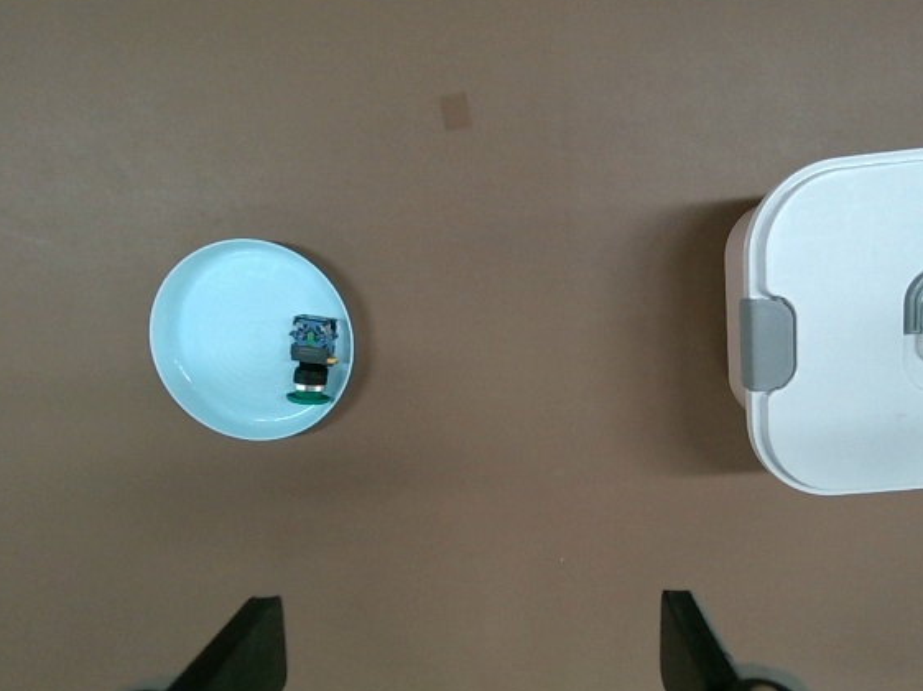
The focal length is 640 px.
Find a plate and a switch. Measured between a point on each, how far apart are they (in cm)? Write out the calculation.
Plate: at (199, 357), depth ≈ 59.2 cm
Switch: at (316, 357), depth ≈ 56.4 cm
Difference across the image ≈ 11.9 cm
Depth difference = 59.2 - 56.4 = 2.8 cm
Total distance = sqrt(difference across the image^2 + depth difference^2) = sqrt(11.9^2 + 2.8^2) = 12.2 cm
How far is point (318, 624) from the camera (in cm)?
65.1
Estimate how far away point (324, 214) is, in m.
0.568
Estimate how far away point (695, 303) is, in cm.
58.3
